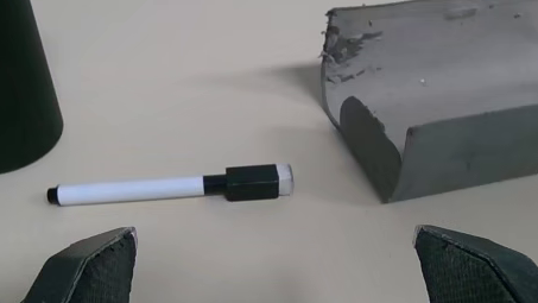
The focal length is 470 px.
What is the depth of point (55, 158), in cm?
23.9
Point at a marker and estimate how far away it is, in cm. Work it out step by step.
Location: (252, 182)
Endpoints: (48, 198), (292, 179)
Span in the image = sqrt((292 - 48)**2 + (198 - 179)**2) = 245 px
Real span ~ 11.1 cm
Distance from the camera = focal length * real span / span in the image = 470 * 11.1 / 245 = 21.3 cm
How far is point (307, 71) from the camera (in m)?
0.288
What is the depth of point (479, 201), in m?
0.211
